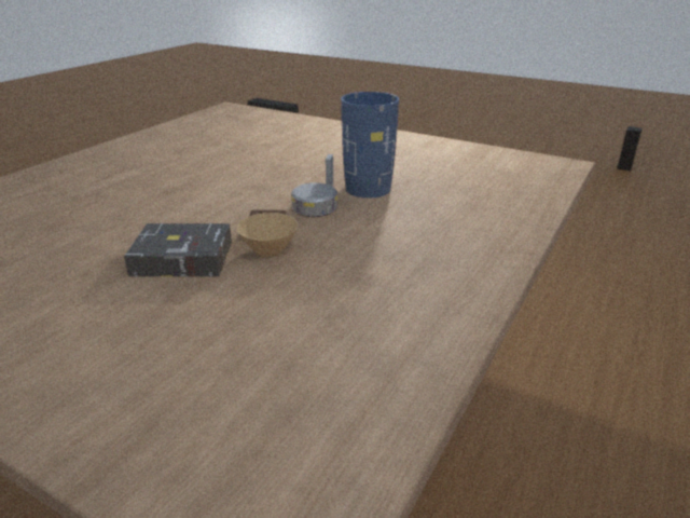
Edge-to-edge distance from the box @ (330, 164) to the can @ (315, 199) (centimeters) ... 1 cm
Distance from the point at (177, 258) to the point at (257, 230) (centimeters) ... 15 cm
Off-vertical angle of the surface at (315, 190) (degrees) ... 90°
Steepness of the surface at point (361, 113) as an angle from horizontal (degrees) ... 90°
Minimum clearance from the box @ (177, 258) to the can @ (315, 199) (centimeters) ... 14 cm
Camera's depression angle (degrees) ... 30°
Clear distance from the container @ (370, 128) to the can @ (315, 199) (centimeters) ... 5 cm
